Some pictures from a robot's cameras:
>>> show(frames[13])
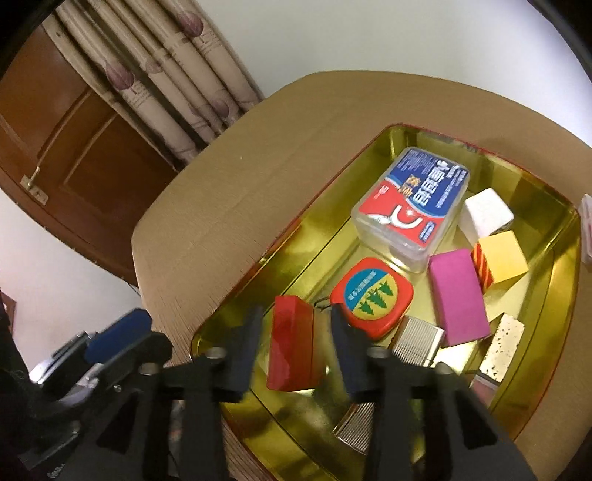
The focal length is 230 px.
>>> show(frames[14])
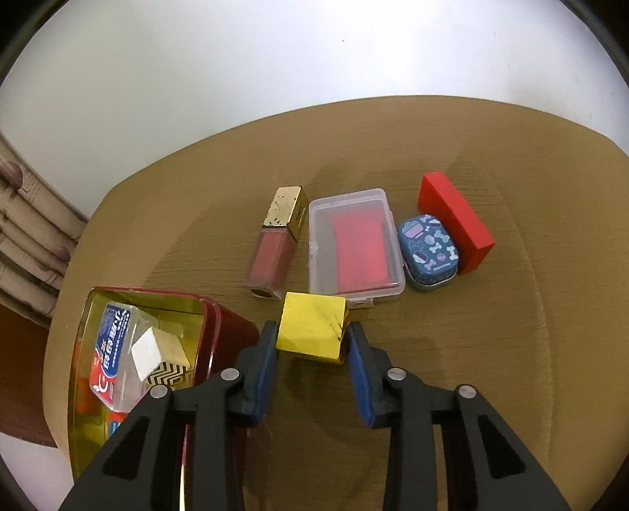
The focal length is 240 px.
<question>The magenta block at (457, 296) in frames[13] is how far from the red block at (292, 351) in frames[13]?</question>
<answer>Best guess: 13 cm.</answer>
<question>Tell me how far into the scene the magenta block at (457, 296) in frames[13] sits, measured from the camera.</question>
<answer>I'd say 13 cm.</answer>
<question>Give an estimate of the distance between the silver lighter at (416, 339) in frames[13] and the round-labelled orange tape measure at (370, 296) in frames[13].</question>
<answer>Somewhere around 5 cm.</answer>
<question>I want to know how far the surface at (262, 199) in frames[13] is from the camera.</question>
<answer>I'd estimate 30 cm.</answer>
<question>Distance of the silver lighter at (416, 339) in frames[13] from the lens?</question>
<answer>13 cm from the camera.</answer>
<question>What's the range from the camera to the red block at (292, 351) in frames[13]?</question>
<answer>About 15 cm from the camera.</answer>
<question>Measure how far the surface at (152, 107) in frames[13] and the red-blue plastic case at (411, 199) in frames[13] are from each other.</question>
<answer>Somewhere around 81 cm.</answer>
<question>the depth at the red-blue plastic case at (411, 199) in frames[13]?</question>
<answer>About 16 cm from the camera.</answer>
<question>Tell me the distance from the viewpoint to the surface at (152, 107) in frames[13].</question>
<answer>54 cm or so.</answer>
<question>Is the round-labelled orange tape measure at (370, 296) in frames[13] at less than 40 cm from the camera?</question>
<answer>Yes</answer>
